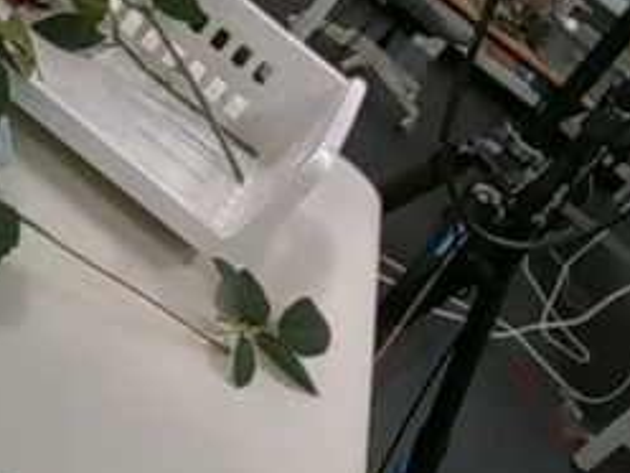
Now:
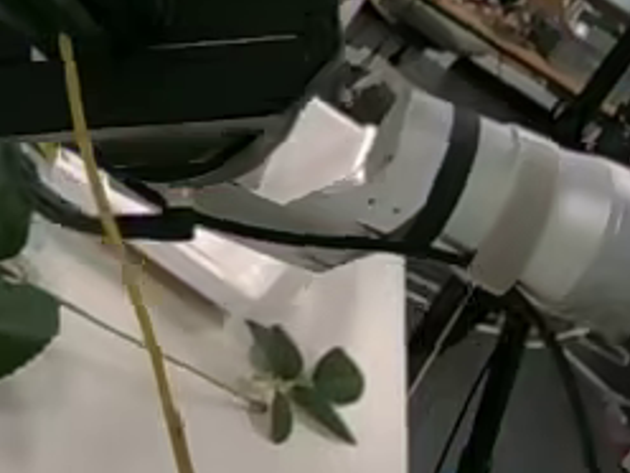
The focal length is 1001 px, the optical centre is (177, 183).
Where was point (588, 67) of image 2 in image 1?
[573, 60]
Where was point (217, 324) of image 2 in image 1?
[184, 260]
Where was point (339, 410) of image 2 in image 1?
[303, 361]
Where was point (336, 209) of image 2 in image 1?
moved
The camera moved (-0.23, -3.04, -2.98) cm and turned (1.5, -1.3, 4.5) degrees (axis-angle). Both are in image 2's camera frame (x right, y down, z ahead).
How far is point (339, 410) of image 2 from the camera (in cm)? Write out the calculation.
Same point in image 1: (303, 361)
Lens distortion: small
Without the rotation = (303, 361) rotated by (-1.5, 1.3, -4.5) degrees = (342, 377)
Parallax in y = 377 - 410 = -33 px
Pixels from centre = 377 - 183 = 194 px
Depth = (focal length * move down - pixels from centre * move ahead) / parallax = (1001 * (-3.04) - 194 * (-2.98)) / (-33) = (-3043.04 - (-578.12)) / (-33) = -2464.92 / (-33) = 74.7 cm
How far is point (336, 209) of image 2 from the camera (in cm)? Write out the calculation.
Same point in image 1: it moved, so can't triangulate
Depth by eye ~ 40.4 cm
